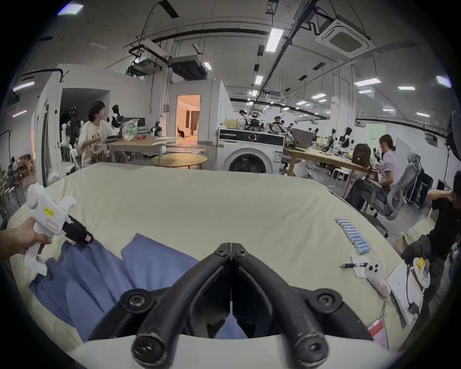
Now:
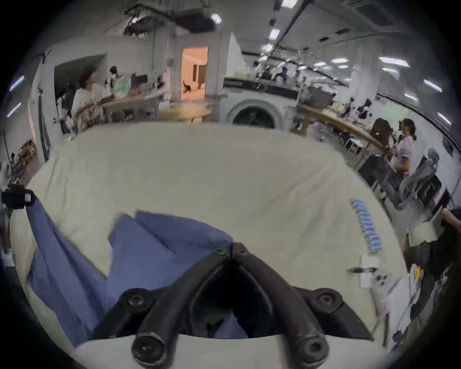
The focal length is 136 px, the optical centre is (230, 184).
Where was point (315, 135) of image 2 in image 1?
[303, 171]
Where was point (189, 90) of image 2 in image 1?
[182, 136]
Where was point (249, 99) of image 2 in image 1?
[241, 148]
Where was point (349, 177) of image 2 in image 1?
[334, 202]
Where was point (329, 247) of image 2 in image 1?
[320, 253]
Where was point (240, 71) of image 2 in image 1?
[230, 116]
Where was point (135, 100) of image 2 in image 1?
[141, 145]
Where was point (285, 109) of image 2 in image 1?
[273, 154]
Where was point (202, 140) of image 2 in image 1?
[208, 185]
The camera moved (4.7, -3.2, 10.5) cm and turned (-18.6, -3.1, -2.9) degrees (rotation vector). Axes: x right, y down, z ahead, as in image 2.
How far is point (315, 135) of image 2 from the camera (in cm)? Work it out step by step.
In image 1: (303, 171)
Lens distortion: too large to triangulate
Estimated depth ≈ 283.7 cm
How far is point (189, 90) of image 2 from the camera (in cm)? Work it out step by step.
In image 1: (182, 136)
Lens distortion: too large to triangulate
Estimated depth ≈ 540.2 cm
